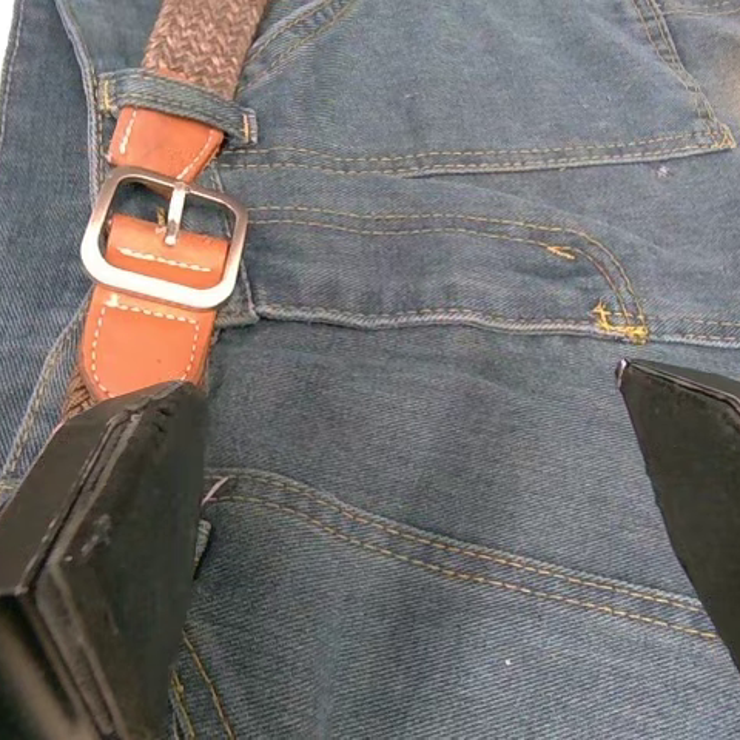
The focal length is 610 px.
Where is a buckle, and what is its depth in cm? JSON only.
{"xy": [121, 278], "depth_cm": 13.8}
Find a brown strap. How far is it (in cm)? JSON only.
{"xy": [141, 343], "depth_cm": 13.9}
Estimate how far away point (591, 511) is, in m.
0.163
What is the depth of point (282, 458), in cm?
15.6
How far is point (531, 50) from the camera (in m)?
0.246
